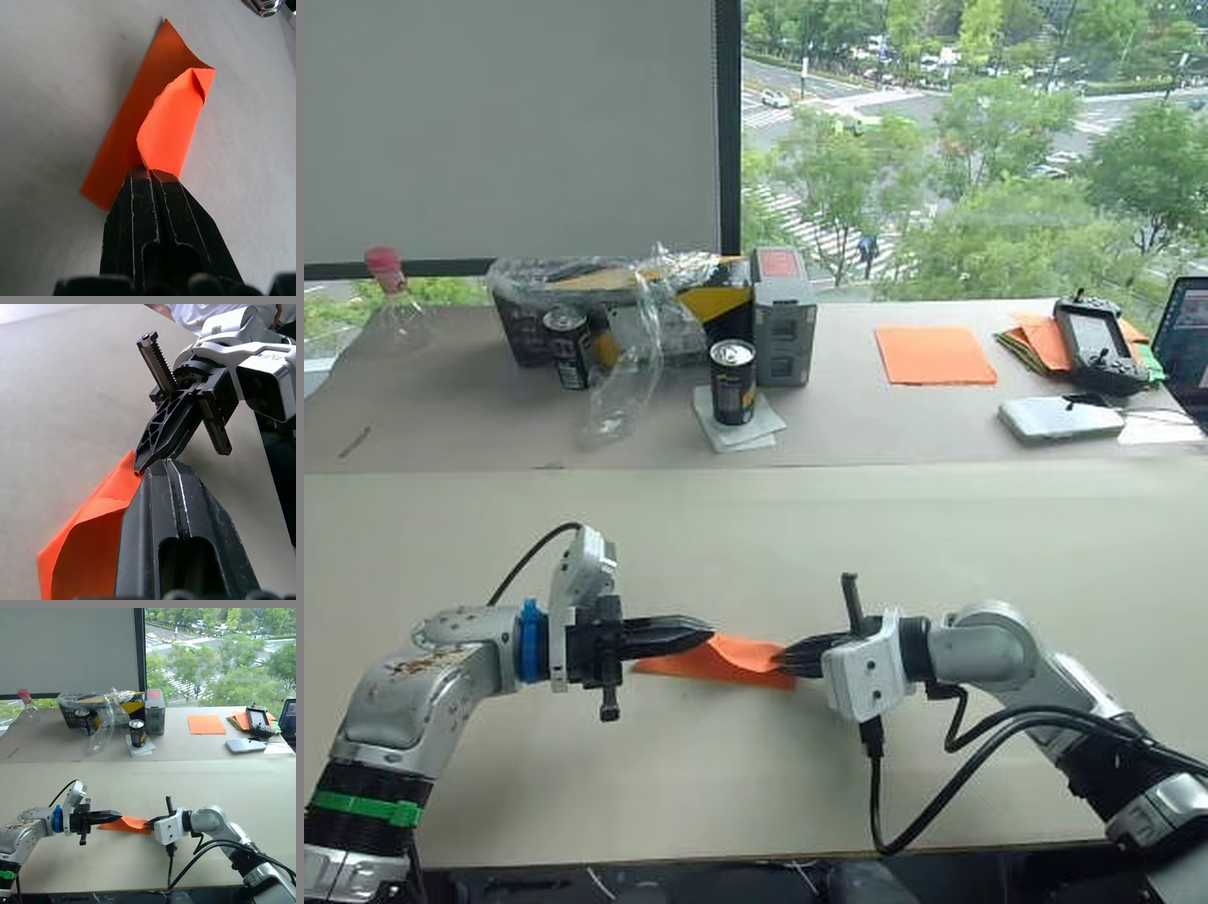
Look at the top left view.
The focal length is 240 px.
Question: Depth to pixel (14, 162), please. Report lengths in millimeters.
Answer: Around 72 millimeters.

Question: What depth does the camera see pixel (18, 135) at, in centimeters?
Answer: Around 7.5 centimeters.

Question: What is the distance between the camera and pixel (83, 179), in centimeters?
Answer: Around 8.6 centimeters.

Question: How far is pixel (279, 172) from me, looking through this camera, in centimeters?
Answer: Around 20.5 centimeters.

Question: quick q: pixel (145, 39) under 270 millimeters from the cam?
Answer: Yes.

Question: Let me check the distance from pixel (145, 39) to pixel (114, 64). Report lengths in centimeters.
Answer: Around 3.6 centimeters.

